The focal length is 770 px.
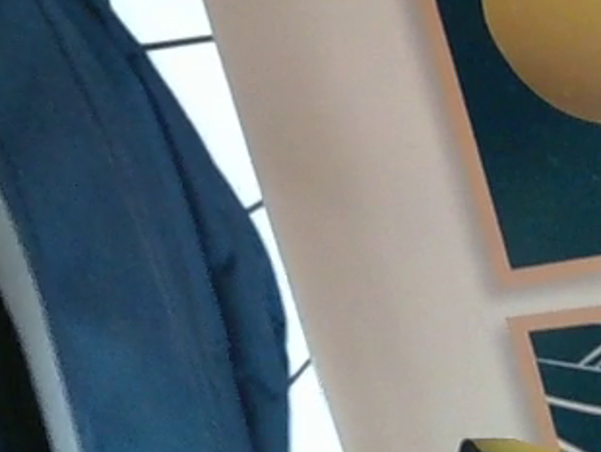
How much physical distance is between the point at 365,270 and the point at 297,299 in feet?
0.18

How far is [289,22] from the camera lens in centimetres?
50.2

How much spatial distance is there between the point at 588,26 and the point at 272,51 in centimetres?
19.1

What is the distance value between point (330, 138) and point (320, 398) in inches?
6.60

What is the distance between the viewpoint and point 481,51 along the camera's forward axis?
0.47m

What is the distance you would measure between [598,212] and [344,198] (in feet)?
0.51

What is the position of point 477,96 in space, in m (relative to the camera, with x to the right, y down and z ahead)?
(0.107, -0.080, 0.483)

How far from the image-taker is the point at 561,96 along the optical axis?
1.535 ft

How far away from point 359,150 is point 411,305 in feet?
0.36

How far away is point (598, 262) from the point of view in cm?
48.8

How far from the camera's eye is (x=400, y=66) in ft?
1.61

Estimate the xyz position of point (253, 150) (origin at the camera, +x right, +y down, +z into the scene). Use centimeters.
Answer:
(-3.4, -5.3, 53.4)

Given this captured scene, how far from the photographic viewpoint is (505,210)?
0.50 m

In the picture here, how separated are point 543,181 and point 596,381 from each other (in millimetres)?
131

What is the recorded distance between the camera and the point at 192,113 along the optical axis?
0.40 meters

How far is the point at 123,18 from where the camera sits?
360 millimetres

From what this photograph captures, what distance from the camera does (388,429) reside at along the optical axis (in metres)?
0.56

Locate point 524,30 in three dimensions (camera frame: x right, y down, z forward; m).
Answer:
(0.130, -0.115, 0.464)
